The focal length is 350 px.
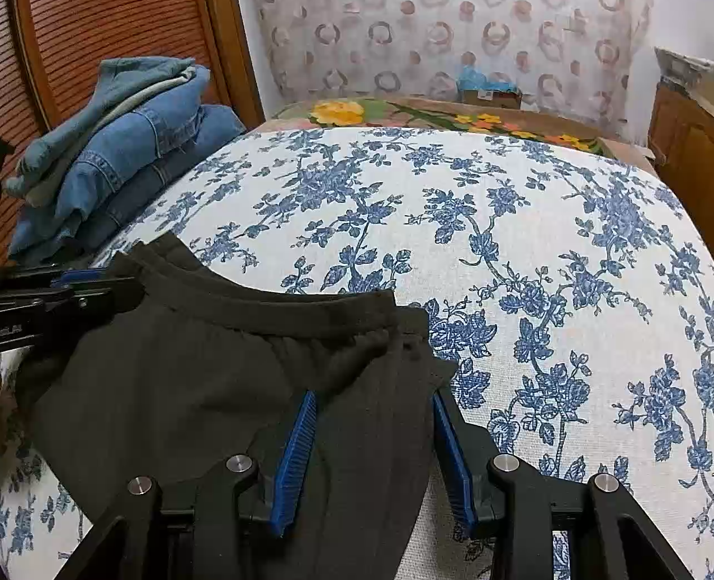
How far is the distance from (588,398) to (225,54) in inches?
56.99

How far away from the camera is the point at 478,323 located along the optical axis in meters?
0.156

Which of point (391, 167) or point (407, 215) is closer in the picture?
point (407, 215)

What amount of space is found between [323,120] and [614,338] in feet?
3.894

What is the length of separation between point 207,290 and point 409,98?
6.592ft

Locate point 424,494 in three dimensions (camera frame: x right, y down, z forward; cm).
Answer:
(2.3, 7.0, 10.5)

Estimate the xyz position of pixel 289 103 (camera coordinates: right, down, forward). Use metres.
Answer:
(-0.452, -1.231, 2.058)

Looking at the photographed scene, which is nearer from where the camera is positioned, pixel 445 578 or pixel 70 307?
pixel 445 578

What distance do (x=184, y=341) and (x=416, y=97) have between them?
79.85 inches

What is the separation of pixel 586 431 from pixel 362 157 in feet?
0.869

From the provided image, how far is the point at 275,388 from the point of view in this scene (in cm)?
13.4

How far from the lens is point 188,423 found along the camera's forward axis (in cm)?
12.2

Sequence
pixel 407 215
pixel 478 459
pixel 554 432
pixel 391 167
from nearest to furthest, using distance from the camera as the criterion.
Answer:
1. pixel 478 459
2. pixel 554 432
3. pixel 407 215
4. pixel 391 167

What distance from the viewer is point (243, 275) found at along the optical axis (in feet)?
0.664

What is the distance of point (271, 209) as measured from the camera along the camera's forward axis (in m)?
0.251

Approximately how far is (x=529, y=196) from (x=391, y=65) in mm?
1894

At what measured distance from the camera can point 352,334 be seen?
0.478ft

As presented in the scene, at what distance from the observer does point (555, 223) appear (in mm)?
201

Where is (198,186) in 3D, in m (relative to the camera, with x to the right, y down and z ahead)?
(-0.156, -0.103, 0.311)

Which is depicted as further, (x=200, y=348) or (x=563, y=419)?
(x=200, y=348)

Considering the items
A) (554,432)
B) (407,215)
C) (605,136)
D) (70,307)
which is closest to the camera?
(554,432)

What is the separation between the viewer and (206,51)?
955 mm

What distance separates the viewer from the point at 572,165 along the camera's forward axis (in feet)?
0.838
